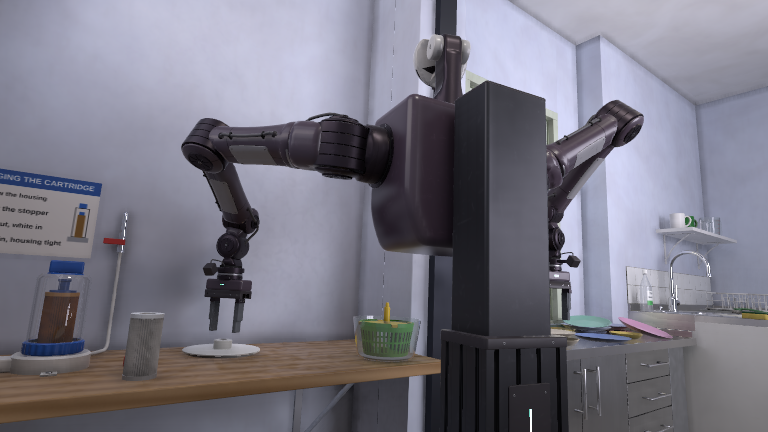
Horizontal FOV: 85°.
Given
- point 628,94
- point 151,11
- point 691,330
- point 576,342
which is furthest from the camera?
point 628,94

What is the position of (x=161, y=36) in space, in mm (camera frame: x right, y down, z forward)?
(-629, -507, 1186)

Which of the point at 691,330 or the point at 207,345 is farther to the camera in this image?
the point at 691,330

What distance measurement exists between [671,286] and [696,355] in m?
0.57

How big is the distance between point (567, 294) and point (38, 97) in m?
1.44

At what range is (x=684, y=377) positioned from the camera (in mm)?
2055

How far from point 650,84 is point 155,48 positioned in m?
2.99

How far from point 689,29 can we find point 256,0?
7.908 feet

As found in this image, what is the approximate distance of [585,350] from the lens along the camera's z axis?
145.4 centimetres

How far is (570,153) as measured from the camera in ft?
3.14

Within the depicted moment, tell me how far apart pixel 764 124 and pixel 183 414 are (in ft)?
12.76

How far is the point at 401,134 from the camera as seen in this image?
74.4cm

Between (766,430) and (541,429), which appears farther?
(766,430)

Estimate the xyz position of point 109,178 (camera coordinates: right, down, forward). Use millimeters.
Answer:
(-704, -96, 1076)

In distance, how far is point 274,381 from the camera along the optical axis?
817 mm

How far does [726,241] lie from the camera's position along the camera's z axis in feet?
9.42

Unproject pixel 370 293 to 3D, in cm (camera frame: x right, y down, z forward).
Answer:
(-4.6, 26.2, 142.0)

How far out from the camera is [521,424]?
59.0 cm

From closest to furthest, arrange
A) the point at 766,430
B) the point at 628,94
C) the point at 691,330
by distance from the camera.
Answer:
the point at 766,430 < the point at 691,330 < the point at 628,94

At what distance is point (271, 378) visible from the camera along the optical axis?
0.81 meters

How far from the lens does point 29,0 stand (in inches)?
40.09

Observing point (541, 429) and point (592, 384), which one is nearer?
point (541, 429)

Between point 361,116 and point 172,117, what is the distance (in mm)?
649
